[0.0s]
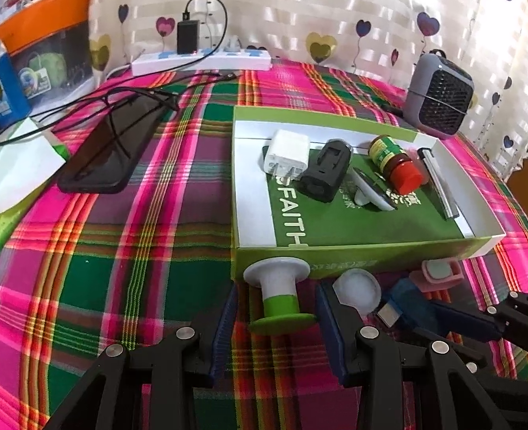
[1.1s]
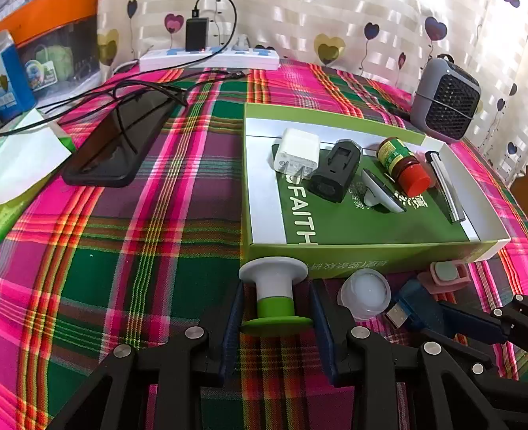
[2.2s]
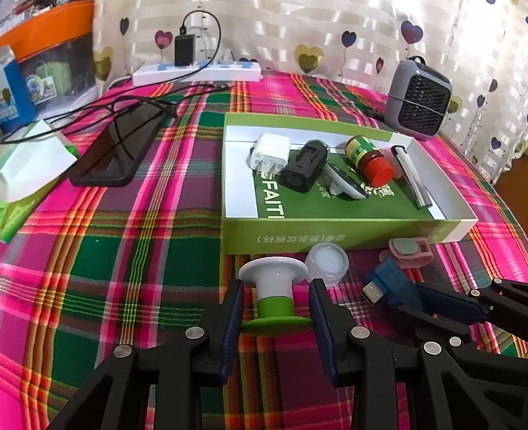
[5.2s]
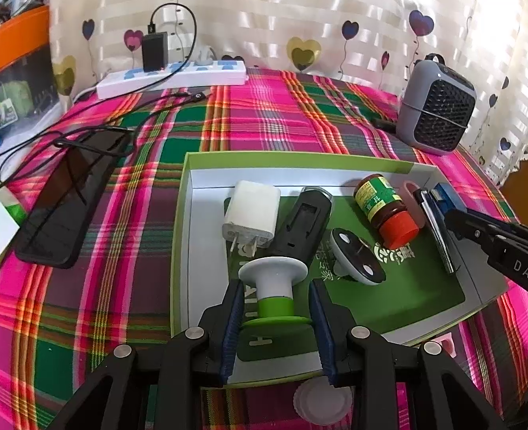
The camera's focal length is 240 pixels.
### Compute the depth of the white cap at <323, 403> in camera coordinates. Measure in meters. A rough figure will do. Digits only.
0.09

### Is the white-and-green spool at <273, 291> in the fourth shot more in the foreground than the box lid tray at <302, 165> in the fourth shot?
Yes

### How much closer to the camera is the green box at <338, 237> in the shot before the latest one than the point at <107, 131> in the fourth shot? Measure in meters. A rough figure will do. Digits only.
0.06

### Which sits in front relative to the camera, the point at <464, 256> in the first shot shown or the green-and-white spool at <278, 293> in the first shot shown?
green-and-white spool at <278, 293> in the first shot shown

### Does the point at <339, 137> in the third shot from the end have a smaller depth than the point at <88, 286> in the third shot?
No

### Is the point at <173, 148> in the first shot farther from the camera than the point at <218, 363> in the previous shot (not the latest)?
Yes

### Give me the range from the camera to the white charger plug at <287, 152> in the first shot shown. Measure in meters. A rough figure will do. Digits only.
0.18

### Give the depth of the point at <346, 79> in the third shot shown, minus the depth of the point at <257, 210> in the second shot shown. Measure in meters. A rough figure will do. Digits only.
0.36

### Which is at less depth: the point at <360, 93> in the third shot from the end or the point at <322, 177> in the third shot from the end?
point at <322, 177> in the third shot from the end

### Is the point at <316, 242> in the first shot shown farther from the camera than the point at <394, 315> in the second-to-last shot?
Yes

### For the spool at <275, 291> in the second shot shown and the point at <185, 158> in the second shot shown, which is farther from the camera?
point at <185, 158> in the second shot shown

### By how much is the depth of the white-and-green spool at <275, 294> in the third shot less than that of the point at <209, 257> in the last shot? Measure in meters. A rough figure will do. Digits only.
0.05

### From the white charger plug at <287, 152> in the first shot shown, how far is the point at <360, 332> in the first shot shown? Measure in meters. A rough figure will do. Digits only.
0.14

